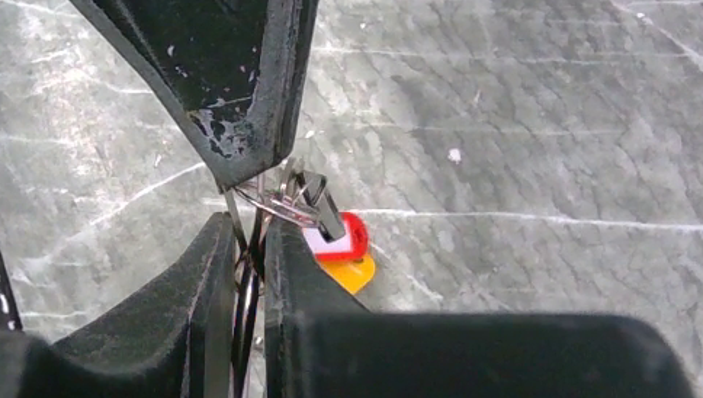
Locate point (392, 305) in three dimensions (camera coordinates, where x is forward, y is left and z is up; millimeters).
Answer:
(299, -18, -49)

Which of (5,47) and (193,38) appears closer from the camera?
(193,38)

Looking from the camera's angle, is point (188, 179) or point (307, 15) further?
point (188, 179)

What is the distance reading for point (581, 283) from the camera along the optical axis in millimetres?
302

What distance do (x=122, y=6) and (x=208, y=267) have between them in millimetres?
55

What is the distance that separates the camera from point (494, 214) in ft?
0.990

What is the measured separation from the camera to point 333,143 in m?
0.300

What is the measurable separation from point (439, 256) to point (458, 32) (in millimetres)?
106

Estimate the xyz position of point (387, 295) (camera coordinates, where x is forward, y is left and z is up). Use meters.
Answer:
(0.299, -0.015, -0.044)

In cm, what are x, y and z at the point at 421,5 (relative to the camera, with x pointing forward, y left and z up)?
(30.3, -3.3, 9.3)

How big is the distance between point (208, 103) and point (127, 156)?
0.190 m

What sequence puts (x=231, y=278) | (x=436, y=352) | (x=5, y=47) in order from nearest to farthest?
(x=436, y=352) → (x=231, y=278) → (x=5, y=47)

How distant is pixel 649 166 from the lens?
0.305 m

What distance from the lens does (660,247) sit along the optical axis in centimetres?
30.4

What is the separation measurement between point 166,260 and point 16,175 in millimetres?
87

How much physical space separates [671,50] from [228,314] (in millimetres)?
278

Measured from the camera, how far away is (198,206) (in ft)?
0.974

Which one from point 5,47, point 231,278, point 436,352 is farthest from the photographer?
point 5,47

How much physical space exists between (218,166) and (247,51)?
26 mm

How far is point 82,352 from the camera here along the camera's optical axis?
6.8 cm

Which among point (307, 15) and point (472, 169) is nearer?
point (307, 15)

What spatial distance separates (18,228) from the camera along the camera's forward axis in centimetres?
29.3

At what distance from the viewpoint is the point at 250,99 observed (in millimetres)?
121
